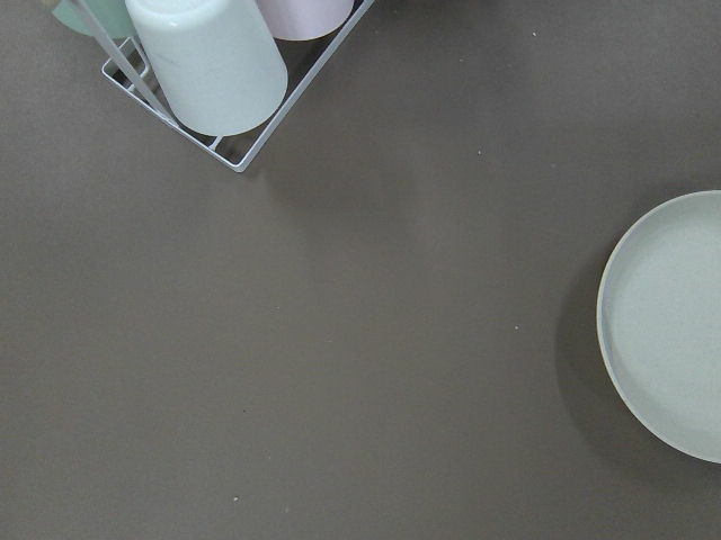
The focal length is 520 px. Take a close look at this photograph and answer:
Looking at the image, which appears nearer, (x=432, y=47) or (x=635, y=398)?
(x=635, y=398)

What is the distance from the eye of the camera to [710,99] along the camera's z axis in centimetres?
43.8

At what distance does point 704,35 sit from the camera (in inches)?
17.53

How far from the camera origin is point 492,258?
41.4 centimetres

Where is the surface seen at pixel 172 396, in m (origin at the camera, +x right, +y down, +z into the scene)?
(-0.140, 0.092, 0.391)

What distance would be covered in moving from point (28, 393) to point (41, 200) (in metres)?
0.146

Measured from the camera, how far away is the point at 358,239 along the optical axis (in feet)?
1.348

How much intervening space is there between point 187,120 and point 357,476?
0.901 ft

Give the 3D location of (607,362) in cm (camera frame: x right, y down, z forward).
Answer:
(18.6, 6.8, 39.5)

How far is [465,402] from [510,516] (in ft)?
0.296

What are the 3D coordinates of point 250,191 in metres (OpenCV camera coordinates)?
(-0.087, -0.064, 0.412)

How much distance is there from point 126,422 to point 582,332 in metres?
0.353

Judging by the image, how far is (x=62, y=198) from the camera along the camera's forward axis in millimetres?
405

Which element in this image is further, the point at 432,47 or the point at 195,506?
the point at 432,47

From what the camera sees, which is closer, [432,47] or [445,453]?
[445,453]

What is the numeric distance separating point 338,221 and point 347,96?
104 millimetres

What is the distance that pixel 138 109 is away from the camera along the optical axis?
0.416 meters

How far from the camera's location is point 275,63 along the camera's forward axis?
0.314 meters

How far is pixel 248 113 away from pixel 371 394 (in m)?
0.219

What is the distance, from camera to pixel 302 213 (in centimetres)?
41.2

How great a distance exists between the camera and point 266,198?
41.2 cm
